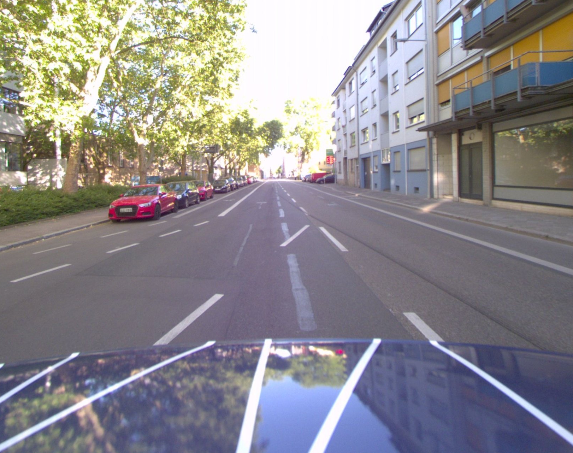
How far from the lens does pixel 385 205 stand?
17.7 m

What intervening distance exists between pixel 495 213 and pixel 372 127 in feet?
57.1

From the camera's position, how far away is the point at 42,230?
1055cm

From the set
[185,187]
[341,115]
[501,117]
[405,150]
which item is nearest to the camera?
[501,117]

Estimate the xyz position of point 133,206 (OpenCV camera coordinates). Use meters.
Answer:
(-5.67, -0.78, 11.63)

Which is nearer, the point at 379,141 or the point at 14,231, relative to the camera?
the point at 14,231

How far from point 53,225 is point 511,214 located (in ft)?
54.3

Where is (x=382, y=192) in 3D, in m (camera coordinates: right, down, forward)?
(7.58, -2.91, 25.97)

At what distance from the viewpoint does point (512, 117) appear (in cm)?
1144

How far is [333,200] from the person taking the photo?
68.9 ft

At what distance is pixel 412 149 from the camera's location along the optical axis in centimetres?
1998

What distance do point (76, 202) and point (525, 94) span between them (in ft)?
56.2

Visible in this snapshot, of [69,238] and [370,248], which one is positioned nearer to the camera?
[370,248]

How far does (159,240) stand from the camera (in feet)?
29.2

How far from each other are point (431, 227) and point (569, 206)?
397 centimetres

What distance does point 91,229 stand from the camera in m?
11.3

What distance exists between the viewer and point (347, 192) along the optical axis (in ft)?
92.7

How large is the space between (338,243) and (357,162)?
27.7 m

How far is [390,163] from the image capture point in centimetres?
2418

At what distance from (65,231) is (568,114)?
16197 mm

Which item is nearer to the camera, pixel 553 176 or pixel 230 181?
pixel 553 176

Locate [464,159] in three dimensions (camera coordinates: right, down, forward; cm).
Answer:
(809, -317, 1490)

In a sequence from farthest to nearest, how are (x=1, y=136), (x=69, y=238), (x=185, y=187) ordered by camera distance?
(x=1, y=136)
(x=185, y=187)
(x=69, y=238)
